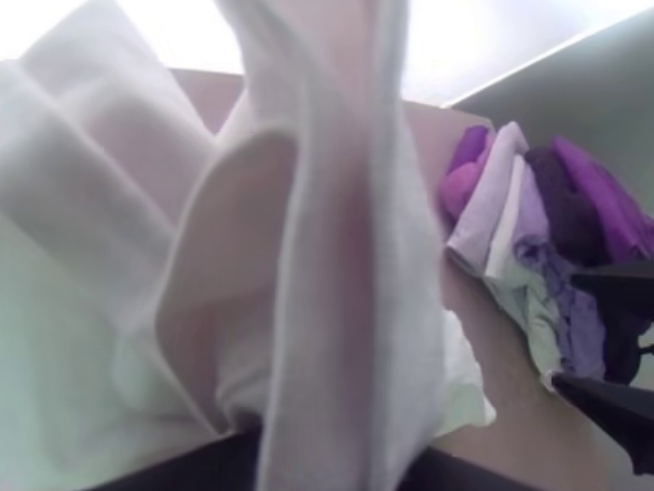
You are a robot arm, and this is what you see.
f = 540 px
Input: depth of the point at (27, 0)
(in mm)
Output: 387
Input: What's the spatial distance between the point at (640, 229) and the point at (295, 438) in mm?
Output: 639
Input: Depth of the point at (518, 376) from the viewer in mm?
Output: 602
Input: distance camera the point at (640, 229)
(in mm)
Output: 574
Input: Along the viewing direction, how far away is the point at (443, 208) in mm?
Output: 587
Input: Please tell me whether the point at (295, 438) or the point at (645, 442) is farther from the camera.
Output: point at (645, 442)
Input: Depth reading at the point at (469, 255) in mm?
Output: 549
